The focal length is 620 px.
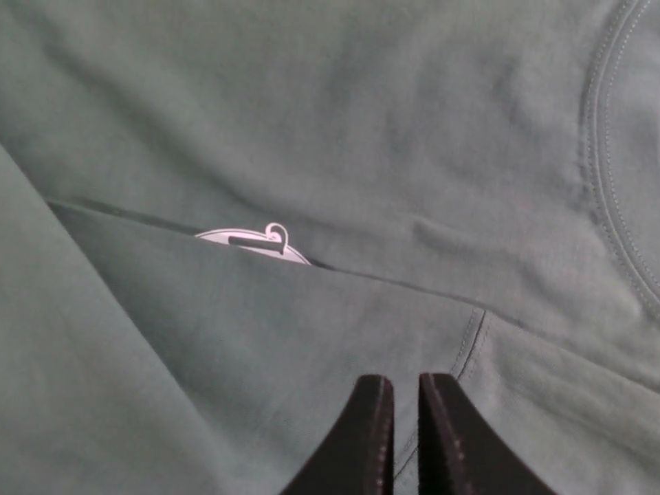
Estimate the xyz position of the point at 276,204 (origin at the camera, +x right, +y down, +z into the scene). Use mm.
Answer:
(-21, -17, 246)

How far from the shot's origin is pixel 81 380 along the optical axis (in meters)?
0.243

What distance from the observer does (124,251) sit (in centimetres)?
25.6

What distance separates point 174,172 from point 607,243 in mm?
170

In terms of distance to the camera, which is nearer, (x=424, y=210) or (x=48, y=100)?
(x=424, y=210)

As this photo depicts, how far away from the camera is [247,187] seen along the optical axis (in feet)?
0.813

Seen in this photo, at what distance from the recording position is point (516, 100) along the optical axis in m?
0.237

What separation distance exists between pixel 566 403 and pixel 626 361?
2.7 cm

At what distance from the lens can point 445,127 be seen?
0.241 meters

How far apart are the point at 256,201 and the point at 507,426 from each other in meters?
0.129

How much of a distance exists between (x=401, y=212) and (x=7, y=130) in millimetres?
164

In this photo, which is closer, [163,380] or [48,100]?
[163,380]

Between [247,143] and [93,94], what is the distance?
6.6cm

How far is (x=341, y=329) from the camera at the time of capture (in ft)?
0.788

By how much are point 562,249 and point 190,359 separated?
0.149 meters

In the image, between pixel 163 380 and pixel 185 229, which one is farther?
pixel 185 229

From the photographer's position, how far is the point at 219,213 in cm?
25.1

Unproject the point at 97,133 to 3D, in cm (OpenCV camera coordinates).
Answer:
(-9.3, -4.6, 26.1)

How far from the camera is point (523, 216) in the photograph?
23.3 cm

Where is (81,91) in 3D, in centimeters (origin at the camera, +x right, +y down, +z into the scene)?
(-9.9, -6.3, 26.3)

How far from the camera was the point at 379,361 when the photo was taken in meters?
0.237
